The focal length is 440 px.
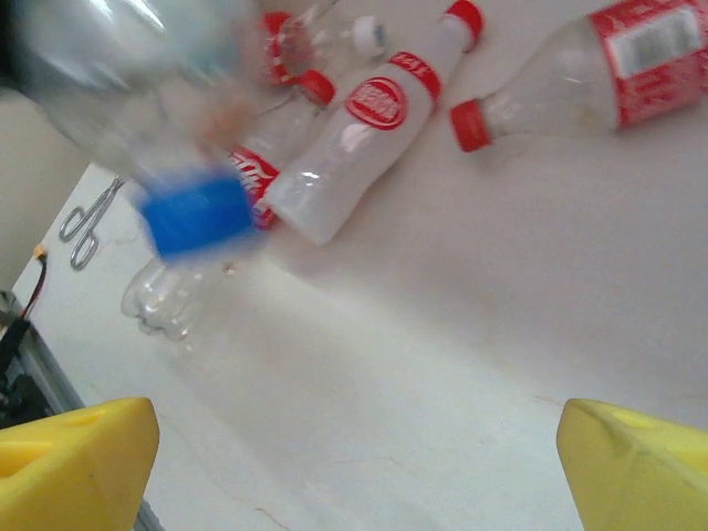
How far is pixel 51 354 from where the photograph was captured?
18.53 inches

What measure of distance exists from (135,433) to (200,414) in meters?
0.27

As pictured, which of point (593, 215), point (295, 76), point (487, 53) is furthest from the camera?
point (295, 76)

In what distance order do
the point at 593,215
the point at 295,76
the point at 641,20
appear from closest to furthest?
1. the point at 641,20
2. the point at 593,215
3. the point at 295,76

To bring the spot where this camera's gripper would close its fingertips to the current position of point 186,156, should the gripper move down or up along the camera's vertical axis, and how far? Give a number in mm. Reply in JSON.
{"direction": "up", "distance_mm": 63}

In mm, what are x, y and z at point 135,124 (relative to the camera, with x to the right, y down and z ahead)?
(-57, -37, 114)

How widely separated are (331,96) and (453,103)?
0.321 ft

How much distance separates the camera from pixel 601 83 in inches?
8.74

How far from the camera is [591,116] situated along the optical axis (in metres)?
0.24

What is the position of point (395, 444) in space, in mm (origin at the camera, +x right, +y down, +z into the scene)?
(25, 103, 251)

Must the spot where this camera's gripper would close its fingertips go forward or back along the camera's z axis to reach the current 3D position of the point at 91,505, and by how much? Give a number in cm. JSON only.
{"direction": "back", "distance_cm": 2.1}

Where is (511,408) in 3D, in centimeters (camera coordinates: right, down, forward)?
(8.4, 7.5, 22.7)

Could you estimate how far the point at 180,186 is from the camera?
0.377ft

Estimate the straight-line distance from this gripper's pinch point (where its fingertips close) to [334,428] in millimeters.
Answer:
193

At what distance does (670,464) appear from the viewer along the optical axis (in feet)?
0.21

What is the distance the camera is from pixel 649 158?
23.7 cm

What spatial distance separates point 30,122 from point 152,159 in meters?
0.60

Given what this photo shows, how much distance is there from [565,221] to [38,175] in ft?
2.15

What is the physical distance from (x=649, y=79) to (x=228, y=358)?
31.9cm

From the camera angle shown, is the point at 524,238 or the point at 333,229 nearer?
the point at 524,238

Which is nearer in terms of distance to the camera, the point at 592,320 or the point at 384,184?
the point at 592,320

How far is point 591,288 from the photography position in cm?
22.9

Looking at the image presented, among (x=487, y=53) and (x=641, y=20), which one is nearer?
(x=641, y=20)

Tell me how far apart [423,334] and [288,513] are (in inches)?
5.51

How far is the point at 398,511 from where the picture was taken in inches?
9.34

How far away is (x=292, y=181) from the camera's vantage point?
0.28m

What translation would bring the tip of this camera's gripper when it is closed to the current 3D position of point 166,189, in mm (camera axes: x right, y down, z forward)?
(-51, -54, 21)
